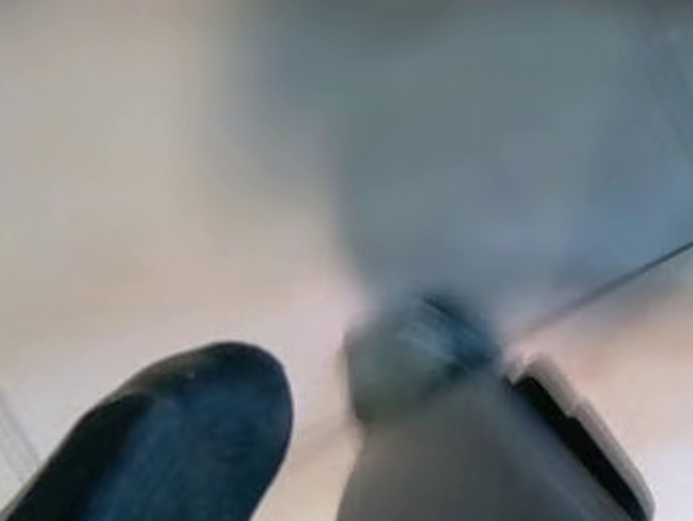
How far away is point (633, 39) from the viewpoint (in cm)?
58.0

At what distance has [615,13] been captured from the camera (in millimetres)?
582

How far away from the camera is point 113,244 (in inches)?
24.59

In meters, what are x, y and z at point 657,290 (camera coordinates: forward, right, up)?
(0.584, 0.235, -0.022)

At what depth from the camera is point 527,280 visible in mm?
595

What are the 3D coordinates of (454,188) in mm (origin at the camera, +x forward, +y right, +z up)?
(599, 81, 53)

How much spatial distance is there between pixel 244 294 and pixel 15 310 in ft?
0.561

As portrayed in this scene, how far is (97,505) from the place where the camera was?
6.4 cm

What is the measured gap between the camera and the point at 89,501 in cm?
6.4

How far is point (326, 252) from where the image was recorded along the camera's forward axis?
0.608 m

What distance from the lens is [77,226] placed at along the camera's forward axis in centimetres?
62.9

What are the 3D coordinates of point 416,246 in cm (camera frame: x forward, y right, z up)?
(60.2, 5.3, 1.0)

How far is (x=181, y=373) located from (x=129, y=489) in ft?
0.066

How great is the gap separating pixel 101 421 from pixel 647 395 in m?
0.580

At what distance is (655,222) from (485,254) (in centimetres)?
13.1

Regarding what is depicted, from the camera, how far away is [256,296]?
0.612 meters
